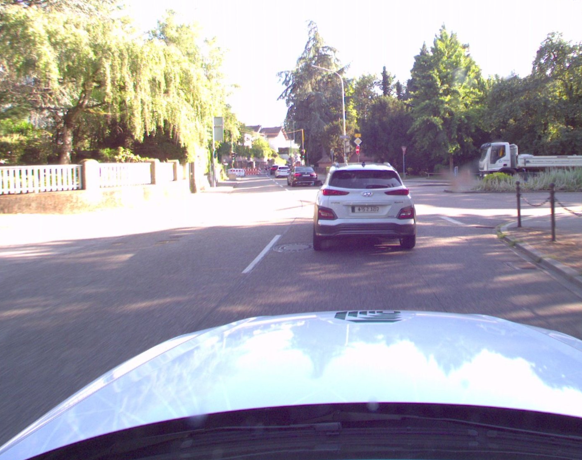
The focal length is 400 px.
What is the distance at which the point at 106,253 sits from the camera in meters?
7.87

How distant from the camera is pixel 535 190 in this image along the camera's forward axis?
18.7 meters

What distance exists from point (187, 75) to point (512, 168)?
18.3m

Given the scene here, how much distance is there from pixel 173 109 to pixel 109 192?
357 centimetres

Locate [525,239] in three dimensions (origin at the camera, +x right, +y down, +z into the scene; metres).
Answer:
(4.26, 0.22, 6.84)

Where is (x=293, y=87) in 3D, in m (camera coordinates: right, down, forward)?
(0.54, -23.40, 65.58)

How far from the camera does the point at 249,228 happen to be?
10.00 m

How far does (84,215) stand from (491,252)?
1240 centimetres

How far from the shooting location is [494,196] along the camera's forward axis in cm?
1682

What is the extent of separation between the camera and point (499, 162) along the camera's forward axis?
22.3 meters

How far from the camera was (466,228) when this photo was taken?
9016 millimetres

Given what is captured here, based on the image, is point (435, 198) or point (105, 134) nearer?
point (435, 198)

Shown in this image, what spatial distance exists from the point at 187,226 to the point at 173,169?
1032 centimetres

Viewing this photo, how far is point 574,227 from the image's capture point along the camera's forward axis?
8023 millimetres

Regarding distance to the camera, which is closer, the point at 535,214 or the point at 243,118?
the point at 535,214

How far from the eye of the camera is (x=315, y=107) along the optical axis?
2568 inches

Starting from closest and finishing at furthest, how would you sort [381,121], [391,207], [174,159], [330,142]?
[391,207] < [174,159] < [381,121] < [330,142]

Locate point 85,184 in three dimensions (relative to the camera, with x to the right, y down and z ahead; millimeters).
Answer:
(-6612, -1601, 14700)

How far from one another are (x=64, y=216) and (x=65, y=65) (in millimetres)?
4617

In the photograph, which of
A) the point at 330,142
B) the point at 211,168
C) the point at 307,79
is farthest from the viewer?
the point at 307,79

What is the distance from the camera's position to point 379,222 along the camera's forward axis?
6327mm

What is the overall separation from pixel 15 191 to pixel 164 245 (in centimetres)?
827

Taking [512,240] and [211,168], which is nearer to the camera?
[512,240]
